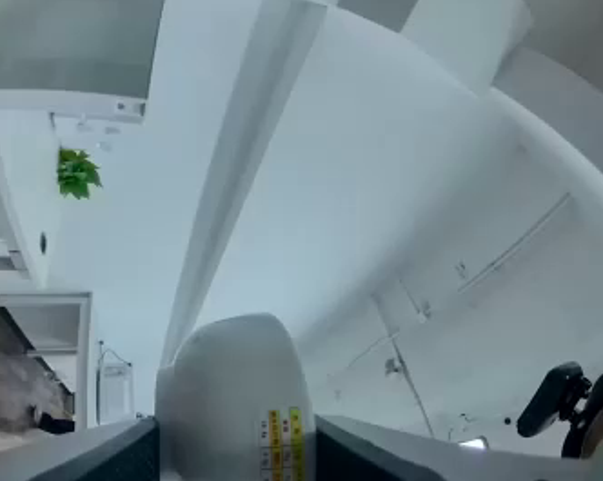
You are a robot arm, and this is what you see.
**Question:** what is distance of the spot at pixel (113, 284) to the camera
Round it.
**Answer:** The depth is 142 centimeters.

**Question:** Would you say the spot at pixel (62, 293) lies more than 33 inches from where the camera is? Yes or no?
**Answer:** yes

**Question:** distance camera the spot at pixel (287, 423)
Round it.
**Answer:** It's about 8 centimeters away.

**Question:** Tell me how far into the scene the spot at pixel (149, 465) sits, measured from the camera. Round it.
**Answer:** 7 centimeters.

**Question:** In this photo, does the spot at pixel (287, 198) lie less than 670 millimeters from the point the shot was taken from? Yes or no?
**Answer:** no

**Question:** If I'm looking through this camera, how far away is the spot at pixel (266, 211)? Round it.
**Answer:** Close to 127 centimeters.

